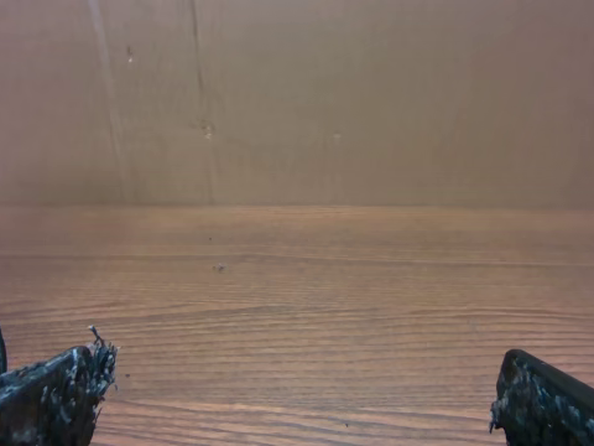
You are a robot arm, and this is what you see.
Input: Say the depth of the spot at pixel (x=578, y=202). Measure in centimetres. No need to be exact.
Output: approximately 60cm
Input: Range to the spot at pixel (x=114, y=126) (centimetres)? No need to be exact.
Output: approximately 61cm
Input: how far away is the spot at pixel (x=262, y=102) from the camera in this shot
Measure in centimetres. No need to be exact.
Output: approximately 58cm
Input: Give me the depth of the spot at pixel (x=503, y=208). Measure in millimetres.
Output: approximately 606mm
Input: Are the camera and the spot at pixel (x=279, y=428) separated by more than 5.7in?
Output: yes
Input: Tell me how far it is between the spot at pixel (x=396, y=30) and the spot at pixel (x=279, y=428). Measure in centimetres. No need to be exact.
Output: approximately 49cm
